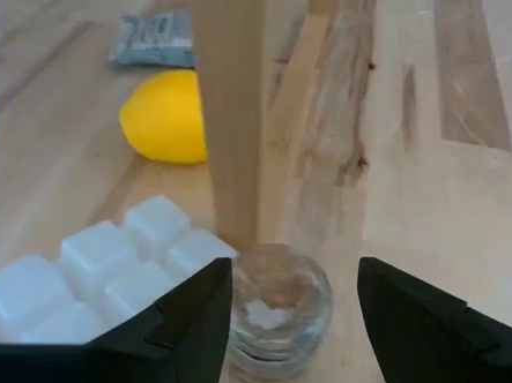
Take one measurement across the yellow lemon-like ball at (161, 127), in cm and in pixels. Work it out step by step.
Real size ≈ 4.4 cm
Edge pixels: (155, 76), (166, 160)
Apparent size = sqrt((166 - 155)^2 + (160 - 76)^2) = 85 px
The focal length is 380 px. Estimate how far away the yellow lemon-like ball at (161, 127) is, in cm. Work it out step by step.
Distance = focal length * real size / apparent size = 380 * 4.4 / 85 = 19.7 cm
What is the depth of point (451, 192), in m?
0.21
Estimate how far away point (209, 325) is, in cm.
7.9
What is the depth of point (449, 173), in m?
0.22
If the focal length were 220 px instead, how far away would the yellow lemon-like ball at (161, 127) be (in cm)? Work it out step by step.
Distance = focal length * real size / apparent size = 220 * 4.4 / 85 = 11.4 cm
